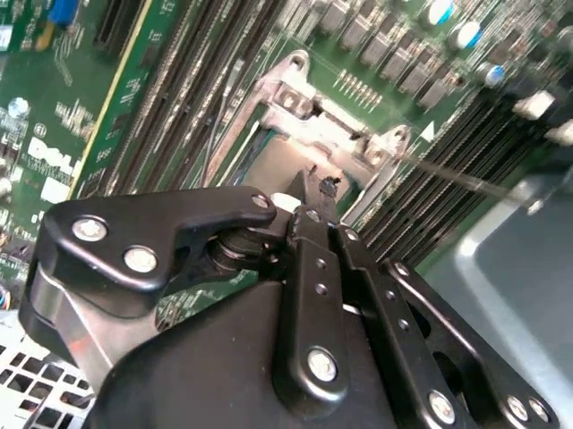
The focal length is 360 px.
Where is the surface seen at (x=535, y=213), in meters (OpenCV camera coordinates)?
(0.115, 0.000, 0.161)

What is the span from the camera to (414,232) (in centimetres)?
18.1

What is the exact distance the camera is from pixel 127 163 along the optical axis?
16.3cm

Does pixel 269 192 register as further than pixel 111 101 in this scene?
Yes

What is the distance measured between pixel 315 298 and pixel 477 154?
0.411 feet

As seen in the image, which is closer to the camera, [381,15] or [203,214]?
[203,214]

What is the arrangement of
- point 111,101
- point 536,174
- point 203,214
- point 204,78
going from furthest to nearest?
1. point 536,174
2. point 204,78
3. point 111,101
4. point 203,214

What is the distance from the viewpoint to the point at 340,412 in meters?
0.063

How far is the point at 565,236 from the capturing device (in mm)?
143

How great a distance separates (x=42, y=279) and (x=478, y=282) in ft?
0.558

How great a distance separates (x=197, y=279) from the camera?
0.104 metres

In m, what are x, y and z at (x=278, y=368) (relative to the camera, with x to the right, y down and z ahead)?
(-0.001, 0.028, 0.063)

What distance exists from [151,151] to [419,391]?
14.3 cm

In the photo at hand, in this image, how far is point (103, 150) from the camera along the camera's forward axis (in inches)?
5.64

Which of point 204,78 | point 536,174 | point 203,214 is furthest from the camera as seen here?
point 536,174

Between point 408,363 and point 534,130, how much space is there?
0.406ft

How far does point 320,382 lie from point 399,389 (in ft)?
0.067

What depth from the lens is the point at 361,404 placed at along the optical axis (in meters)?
0.066

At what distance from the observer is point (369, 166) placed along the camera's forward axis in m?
0.162

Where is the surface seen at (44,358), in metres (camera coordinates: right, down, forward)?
(-0.165, 0.100, 0.240)

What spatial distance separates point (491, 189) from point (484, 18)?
3.00 inches

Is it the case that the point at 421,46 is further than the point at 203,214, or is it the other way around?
the point at 421,46

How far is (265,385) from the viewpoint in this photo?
0.061 meters
